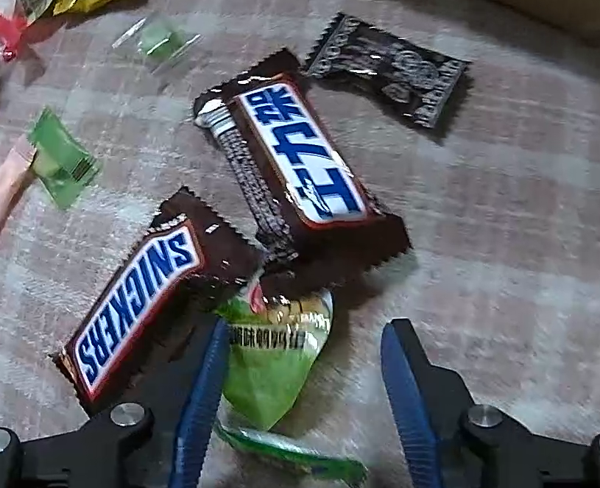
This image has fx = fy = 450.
1. checking depth order, the spot at [2, 187] or the spot at [148, 439] nearer the camera?
It's the spot at [148, 439].
2. is the spot at [180, 327] nearer to camera compared to the spot at [151, 475]
No.
3. I need to know if the spot at [392, 240] is closer than 0.3 m to the camera.
Yes.
4. 0.31 m — is the spot at [518, 243] closer than that to the camera?
Yes.
5. What is the direct line distance between the spot at [2, 187] and the spot at [180, 327]?
Just about 0.112 m.
6. From this vantage point, how far off is the spot at [260, 212]?
The spot at [260, 212] sits about 0.119 m away.
